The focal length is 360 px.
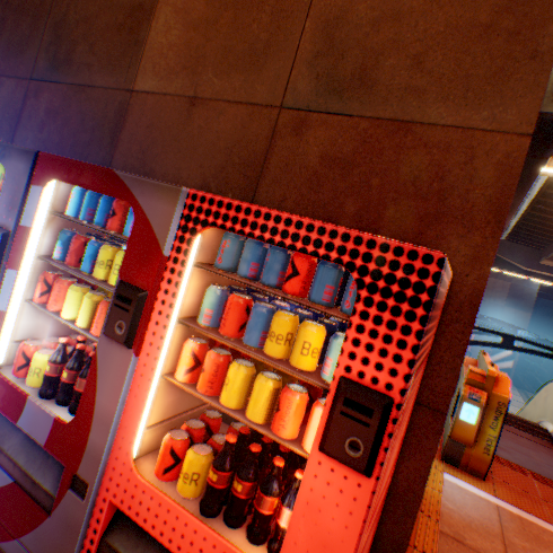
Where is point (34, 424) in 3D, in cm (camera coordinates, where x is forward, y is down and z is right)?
(196, 73, -121)

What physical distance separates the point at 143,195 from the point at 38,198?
0.79 m

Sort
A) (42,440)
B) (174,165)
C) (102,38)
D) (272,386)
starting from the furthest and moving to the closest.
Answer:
(102,38)
(174,165)
(42,440)
(272,386)

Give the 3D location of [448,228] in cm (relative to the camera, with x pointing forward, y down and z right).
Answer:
(186, -26, 93)

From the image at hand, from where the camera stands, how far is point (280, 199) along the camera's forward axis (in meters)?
2.35

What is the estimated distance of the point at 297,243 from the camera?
1353mm

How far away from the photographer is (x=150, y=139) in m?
2.94

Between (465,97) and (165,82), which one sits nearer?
(465,97)

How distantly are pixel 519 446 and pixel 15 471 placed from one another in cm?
629

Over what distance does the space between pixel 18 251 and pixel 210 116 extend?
1512 millimetres

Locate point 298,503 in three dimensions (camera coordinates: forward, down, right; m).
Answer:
(1.29, 0.78, 0.08)

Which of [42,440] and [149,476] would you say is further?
[42,440]

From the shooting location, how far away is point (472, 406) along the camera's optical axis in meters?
3.92

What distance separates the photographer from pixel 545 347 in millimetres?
17239

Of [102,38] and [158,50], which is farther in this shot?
[102,38]

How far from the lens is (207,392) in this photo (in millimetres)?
1659

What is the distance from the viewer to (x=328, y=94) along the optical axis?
2235 mm

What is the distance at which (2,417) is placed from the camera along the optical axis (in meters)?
2.19

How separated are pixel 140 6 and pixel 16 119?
1812mm

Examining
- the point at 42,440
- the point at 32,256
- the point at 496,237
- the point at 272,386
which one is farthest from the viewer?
the point at 32,256

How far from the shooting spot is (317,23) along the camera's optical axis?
230 cm

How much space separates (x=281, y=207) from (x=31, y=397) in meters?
1.71

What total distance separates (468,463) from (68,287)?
4.45 m
